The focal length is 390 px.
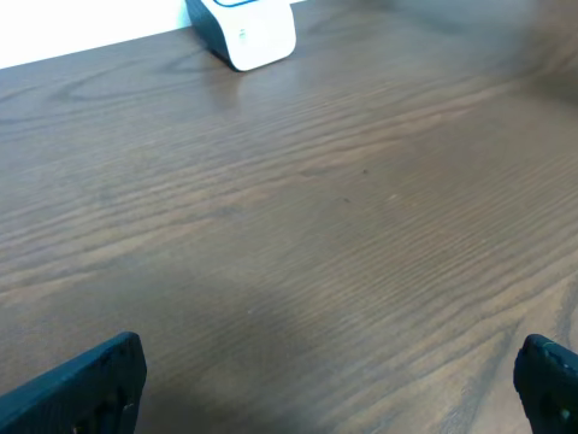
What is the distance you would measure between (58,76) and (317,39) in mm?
305

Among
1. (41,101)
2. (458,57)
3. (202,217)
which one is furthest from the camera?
(458,57)

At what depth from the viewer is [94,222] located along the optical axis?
0.306 meters

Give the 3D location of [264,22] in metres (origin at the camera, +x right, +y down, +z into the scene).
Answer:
(-0.026, -0.211, 0.427)

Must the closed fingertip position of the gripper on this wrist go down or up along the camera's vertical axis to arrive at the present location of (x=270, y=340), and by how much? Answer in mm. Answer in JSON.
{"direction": "down", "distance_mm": 40}

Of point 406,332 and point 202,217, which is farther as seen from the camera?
point 202,217

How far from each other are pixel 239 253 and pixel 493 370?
0.177m

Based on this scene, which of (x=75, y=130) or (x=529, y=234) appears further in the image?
(x=75, y=130)

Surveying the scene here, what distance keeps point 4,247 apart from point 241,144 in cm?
19.3

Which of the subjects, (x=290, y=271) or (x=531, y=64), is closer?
(x=290, y=271)

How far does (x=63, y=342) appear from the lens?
0.242 meters

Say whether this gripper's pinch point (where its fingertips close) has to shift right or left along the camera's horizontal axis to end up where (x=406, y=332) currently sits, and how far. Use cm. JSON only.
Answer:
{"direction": "right", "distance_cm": 6.3}

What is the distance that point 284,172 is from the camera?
13.17 inches

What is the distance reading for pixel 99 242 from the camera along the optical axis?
29.3cm

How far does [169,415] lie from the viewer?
0.211 meters

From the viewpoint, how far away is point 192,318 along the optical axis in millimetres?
248

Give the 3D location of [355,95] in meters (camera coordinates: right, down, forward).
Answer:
(0.072, -0.129, 0.412)

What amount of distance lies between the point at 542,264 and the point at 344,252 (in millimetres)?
140

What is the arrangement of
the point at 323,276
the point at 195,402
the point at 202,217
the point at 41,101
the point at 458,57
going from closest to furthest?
1. the point at 195,402
2. the point at 323,276
3. the point at 202,217
4. the point at 41,101
5. the point at 458,57

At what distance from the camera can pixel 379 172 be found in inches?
12.97

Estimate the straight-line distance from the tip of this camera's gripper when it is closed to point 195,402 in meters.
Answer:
0.148

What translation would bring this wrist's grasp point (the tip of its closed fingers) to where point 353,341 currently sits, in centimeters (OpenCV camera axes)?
(3.0, 4.1, 13.6)

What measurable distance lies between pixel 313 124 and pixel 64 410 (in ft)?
1.093

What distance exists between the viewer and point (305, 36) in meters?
0.513

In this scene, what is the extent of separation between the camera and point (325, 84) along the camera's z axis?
1.406ft

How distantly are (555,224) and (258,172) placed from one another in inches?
9.51

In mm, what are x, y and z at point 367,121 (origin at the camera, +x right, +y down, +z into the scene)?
(78, -94, 380)
